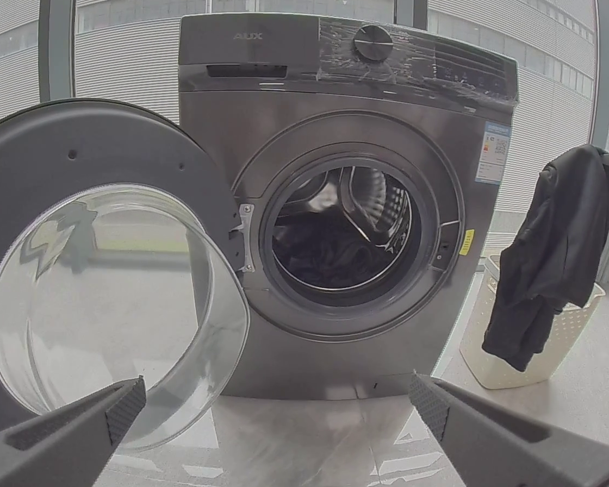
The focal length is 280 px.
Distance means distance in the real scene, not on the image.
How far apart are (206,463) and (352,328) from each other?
0.446 m

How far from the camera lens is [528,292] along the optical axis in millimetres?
335

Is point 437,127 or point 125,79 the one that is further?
point 125,79

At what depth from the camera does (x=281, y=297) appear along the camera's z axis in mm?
547

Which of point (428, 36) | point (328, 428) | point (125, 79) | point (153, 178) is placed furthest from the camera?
point (125, 79)

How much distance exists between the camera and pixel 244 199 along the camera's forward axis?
1.519 ft

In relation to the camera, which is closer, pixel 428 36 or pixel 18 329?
pixel 18 329

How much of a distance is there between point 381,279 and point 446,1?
127.1 cm

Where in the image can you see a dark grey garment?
(548,251)

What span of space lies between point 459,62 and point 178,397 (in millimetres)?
664

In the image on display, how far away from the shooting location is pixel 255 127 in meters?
0.410

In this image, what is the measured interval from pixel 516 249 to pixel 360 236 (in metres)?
0.339

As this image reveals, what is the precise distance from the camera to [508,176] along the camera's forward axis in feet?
4.397

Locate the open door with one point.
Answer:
(64, 269)

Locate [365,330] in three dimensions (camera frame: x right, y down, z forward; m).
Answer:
(0.135, 0.189, 0.599)

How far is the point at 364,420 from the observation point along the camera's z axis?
0.653 meters

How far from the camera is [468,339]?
83.6cm

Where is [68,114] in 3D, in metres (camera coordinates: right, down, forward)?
(-0.198, -0.111, 0.175)

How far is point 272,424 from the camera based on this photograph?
2.043ft
